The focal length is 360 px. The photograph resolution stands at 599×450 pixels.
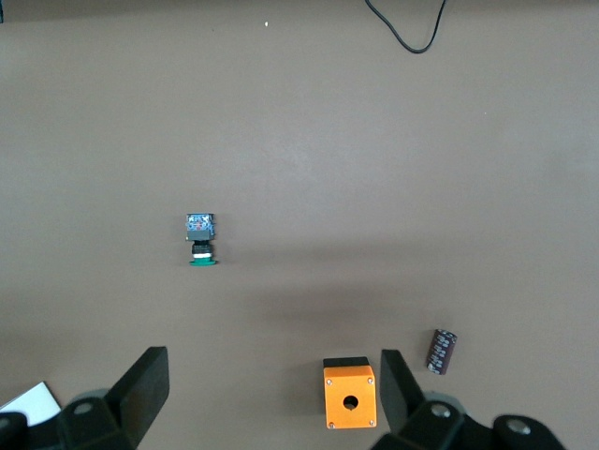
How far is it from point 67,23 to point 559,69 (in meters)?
0.738

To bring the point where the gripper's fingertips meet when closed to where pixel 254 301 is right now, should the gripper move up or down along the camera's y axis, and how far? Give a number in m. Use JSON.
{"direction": "down", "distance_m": 0.058}

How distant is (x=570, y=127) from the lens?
1.768ft

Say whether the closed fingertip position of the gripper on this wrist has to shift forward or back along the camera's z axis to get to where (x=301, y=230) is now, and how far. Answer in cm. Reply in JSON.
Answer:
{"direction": "forward", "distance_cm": 39.6}

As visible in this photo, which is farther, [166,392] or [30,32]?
[30,32]

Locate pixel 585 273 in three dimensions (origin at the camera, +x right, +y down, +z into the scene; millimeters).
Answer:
(440, 73, 556)

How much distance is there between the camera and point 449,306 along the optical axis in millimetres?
565

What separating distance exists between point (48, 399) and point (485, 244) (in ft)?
2.399

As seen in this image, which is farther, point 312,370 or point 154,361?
point 312,370

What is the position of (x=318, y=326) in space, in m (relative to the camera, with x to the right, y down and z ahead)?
(0.026, 0.158, 0.571)

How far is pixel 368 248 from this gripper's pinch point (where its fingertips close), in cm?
41.3

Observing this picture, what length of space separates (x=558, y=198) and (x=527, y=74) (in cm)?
19.2

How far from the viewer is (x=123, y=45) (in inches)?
21.34

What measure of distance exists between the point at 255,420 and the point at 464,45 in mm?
667

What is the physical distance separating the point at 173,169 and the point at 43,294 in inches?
11.58

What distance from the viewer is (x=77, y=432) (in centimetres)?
9.6

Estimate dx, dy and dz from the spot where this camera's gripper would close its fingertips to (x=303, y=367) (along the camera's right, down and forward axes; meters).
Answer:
(0.014, 0.165, 0.414)

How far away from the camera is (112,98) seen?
1.800 feet

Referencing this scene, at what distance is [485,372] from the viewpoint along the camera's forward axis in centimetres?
57.2

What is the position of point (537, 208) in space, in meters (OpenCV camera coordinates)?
(0.361, -0.027, 0.550)

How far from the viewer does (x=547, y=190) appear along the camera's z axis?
0.547m

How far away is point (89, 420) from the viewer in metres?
0.101

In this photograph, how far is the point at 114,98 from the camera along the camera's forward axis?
549 mm

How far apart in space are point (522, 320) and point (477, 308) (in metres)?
0.074

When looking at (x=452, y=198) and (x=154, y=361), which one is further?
(x=452, y=198)
